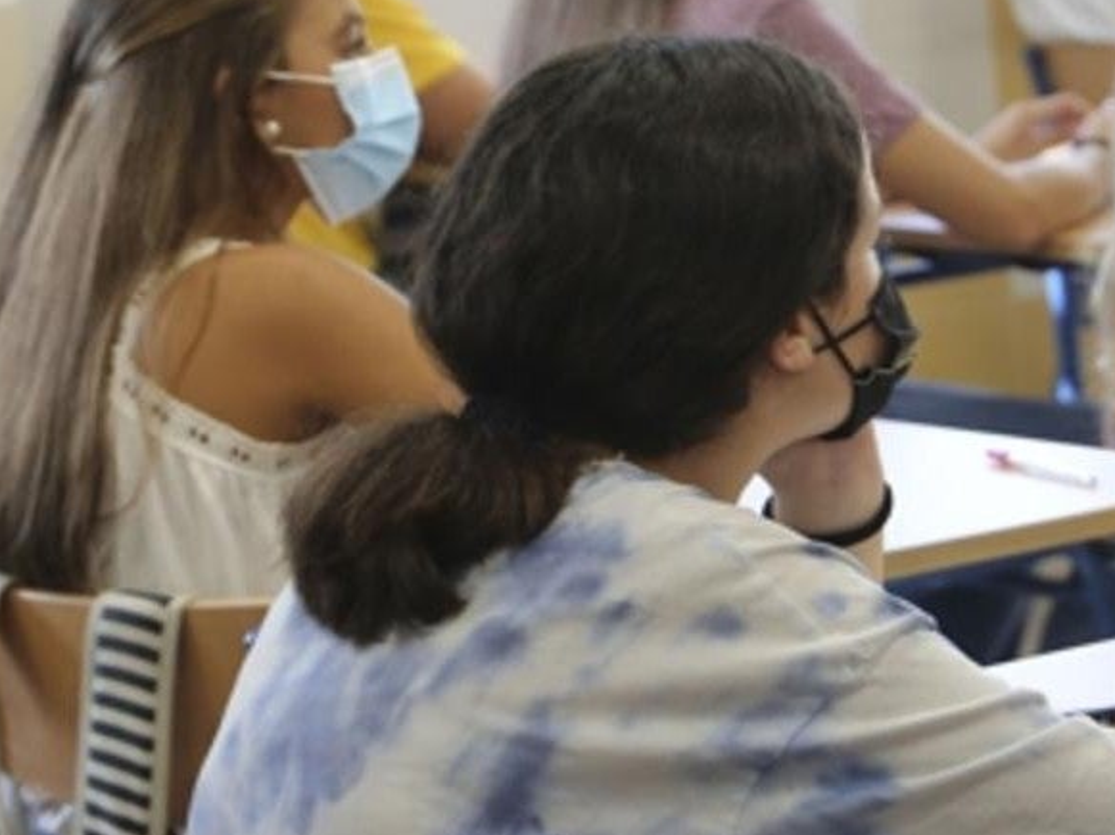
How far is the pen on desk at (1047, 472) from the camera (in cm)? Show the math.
Opposite edges: (984, 456), (1098, 485)
Real size ≈ 10.4 cm
Apparent size = √((1098 − 984)² + (485 − 456)²) = 118 px
Focal length ≈ 3520 px
Distance from the camera = focal length × real size / apparent size = 3520 × 10.4 / 118 = 310.2 cm
